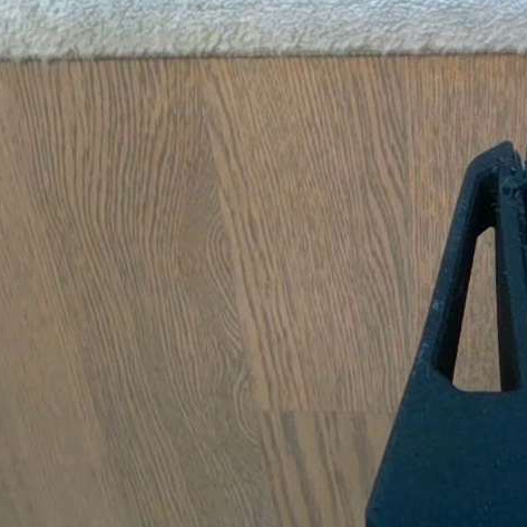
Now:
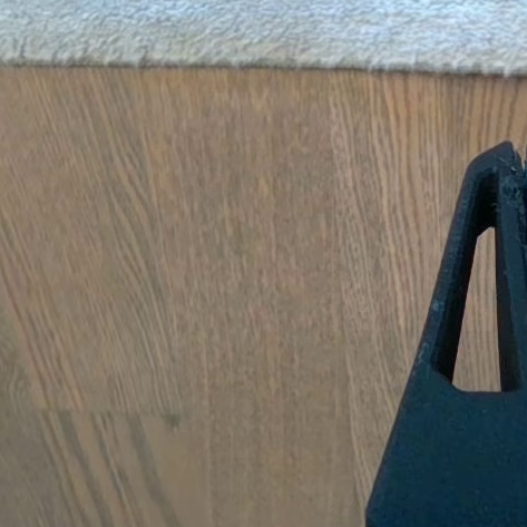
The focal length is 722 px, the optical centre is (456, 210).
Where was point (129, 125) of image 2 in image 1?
[397, 116]
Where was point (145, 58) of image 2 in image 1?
[427, 46]
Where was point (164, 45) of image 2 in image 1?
[450, 32]
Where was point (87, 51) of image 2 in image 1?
[368, 40]
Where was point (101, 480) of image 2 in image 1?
[316, 481]
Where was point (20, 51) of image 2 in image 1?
[297, 41]
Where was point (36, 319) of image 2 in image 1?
[270, 317]
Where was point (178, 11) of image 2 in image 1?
out of view
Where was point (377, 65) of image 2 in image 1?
out of view
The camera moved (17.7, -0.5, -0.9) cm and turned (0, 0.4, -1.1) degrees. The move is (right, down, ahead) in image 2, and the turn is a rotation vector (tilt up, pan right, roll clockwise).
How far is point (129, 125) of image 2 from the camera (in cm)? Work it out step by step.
Match in image 1: (397, 116)
Lens distortion: small
With the camera's turn undone = (397, 116) rotated by (0, -0.4, 1.1) degrees = (394, 115)
Shift in x = 394 - 129 = 265 px
Pixels from centre = 394 - 456 = -62 px
Depth = (focal length · move right - pixels from centre · move ahead) / shift = (722 · 17.7 - (-62) · (-0.9)) / 265 = (12779.4 - 55.8) / 265 = 12723.6 / 265 = 48.0 cm
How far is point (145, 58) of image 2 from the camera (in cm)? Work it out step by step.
Match in image 1: (427, 46)
Lens distortion: small
With the camera's turn undone = (427, 46) rotated by (0, -0.4, 1.1) degrees = (425, 45)
Shift in x = 425 - 145 = 280 px
Pixels from centre = 425 - 456 = -31 px
Depth = (focal length · move right - pixels from centre · move ahead) / shift = (722 · 17.7 - (-31) · (-0.9)) / 280 = (12779.4 - 27.9) / 280 = 12751.5 / 280 = 45.5 cm
